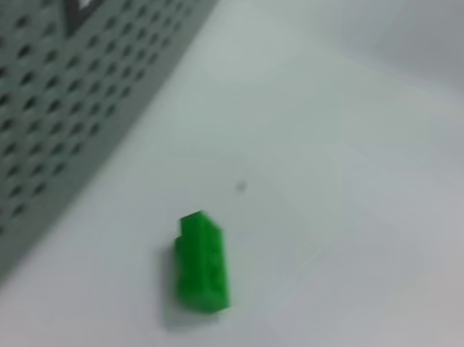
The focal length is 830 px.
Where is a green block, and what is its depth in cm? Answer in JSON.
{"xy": [201, 268], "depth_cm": 28.0}
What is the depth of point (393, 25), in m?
0.387
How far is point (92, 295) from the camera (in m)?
0.286
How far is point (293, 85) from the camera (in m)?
0.357
